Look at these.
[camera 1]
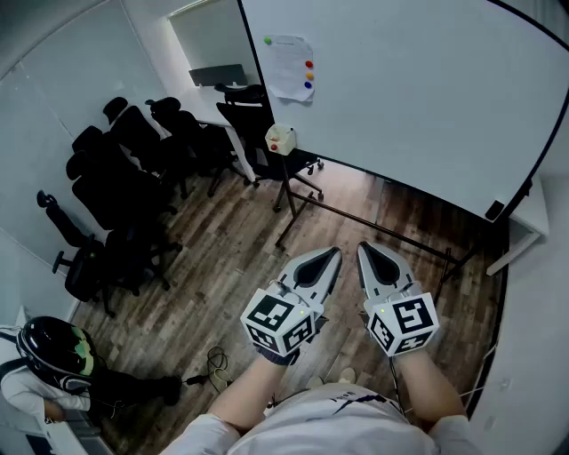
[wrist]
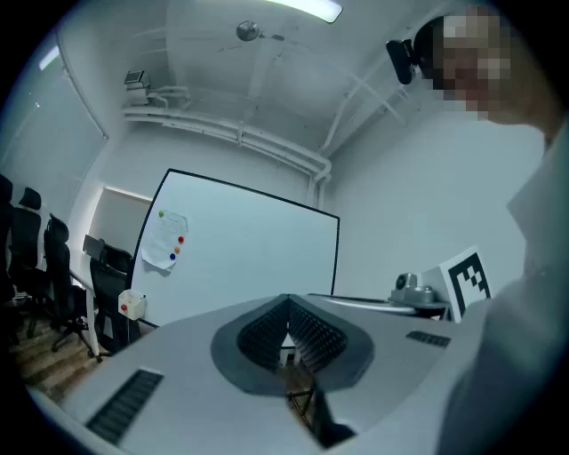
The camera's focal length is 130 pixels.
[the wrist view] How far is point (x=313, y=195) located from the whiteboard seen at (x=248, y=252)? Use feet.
Roughly 5.7ft.
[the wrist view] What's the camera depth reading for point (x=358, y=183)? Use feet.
Roughly 5.7ft.
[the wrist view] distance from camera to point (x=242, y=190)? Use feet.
Roughly 2.5ft.
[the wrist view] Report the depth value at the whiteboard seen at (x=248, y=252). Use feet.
Roughly 2.3ft.
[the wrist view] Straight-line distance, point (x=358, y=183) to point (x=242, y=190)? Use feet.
Roughly 5.5ft.
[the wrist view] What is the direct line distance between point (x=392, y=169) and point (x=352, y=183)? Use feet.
Roughly 2.1ft.
